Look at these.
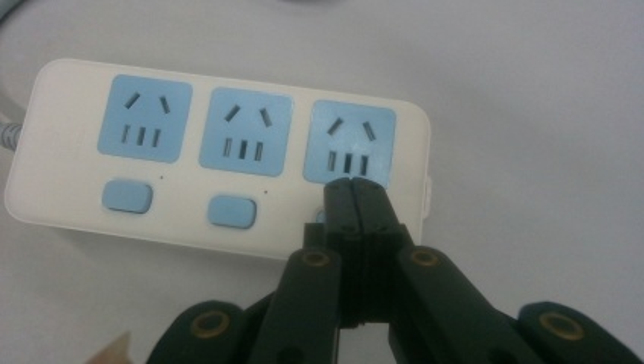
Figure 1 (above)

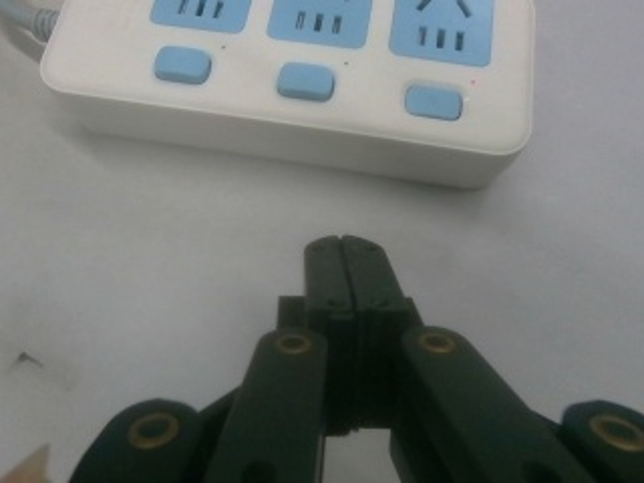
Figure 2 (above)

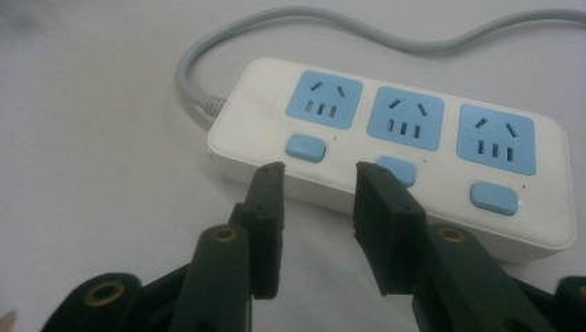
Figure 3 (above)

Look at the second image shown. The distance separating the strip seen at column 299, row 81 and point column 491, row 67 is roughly 2.6 inches.
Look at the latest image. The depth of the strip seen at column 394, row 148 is 5.6 inches.
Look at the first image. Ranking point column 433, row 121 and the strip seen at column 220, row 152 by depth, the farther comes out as point column 433, row 121.
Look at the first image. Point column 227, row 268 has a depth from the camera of 6.1 inches.
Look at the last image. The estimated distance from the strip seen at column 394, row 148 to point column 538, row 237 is 2.6 inches.
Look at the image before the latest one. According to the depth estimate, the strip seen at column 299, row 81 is 5.6 inches from the camera.
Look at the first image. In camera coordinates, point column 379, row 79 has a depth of 6.6 inches.
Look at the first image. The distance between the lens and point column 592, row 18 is 6.8 inches.
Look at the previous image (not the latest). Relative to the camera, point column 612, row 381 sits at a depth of 5.9 inches.
